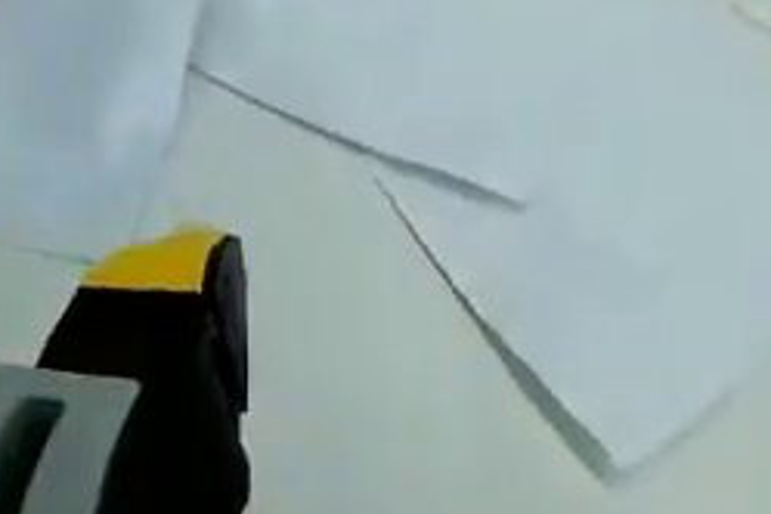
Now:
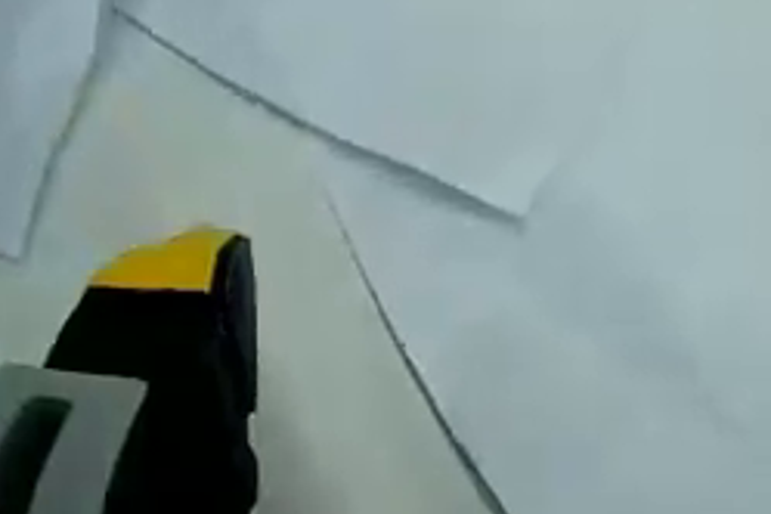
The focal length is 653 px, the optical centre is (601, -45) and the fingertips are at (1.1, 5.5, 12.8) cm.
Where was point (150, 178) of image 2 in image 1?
[233, 200]
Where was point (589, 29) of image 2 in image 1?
[566, 86]
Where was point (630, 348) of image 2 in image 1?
[621, 307]
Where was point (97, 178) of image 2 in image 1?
[183, 204]
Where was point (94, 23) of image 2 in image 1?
[179, 83]
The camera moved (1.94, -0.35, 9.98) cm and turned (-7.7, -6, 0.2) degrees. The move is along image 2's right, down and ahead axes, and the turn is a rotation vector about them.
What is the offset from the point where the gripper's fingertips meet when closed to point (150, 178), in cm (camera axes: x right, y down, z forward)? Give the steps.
In image 1: (233, 200)
Lens distortion: too large to triangulate
Depth by eye ≈ 16.2 cm
Right of the camera ≈ -14.4 cm
Down from the camera ≈ 7.1 cm
From the fingertips = (right, down, depth) − fingertips = (-14.4, 7.1, 16.2) − (1.1, 5.5, 12.8) = (-15.5, 1.6, 3.4) cm
Between the fingers? no
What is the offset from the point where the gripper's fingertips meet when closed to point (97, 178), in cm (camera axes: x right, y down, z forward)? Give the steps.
In image 1: (183, 204)
Lens distortion: too large to triangulate
Depth by eye ≈ 15.6 cm
Right of the camera ≈ -16.4 cm
Down from the camera ≈ 7.3 cm
From the fingertips = (right, down, depth) − fingertips = (-16.4, 7.3, 15.6) − (1.1, 5.5, 12.8) = (-17.5, 1.8, 2.8) cm
Between the fingers? no
